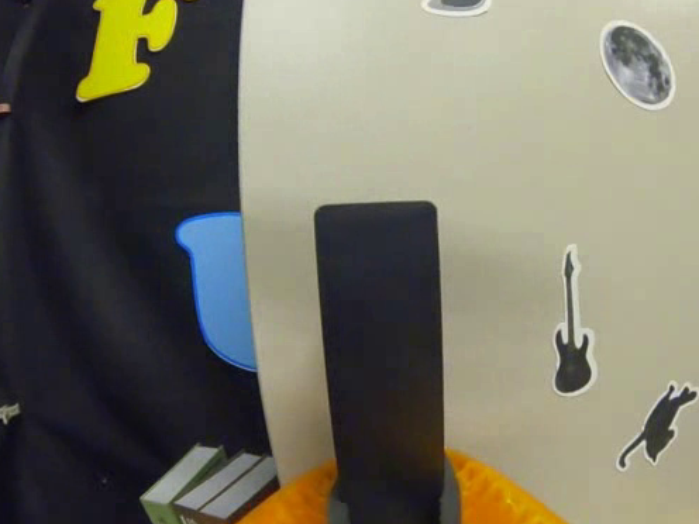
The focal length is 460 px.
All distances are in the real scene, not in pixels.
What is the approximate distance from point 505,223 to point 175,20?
826 mm

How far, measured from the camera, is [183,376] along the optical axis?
0.707 metres

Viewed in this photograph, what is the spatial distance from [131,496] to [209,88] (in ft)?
2.857

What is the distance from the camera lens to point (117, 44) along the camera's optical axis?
0.702 metres

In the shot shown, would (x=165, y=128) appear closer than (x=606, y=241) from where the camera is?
No

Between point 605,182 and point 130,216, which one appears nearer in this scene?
point 605,182

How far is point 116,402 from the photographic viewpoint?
2.365 ft

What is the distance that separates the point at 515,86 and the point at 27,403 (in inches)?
36.46

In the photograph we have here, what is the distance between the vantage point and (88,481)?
0.691 meters

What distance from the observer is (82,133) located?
712 millimetres

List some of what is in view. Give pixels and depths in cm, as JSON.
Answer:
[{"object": "cream cabinet door", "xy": [527, 202], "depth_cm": 14.1}]

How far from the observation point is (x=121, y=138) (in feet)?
2.313

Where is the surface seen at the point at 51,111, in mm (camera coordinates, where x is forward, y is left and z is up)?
(703, 577, 321)

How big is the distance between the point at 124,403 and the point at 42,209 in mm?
416

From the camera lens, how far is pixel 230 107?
68.5 cm

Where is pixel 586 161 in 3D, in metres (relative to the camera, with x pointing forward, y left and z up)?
(0.141, -0.081, 0.040)

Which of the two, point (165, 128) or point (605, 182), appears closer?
point (605, 182)

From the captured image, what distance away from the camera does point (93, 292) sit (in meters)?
0.704
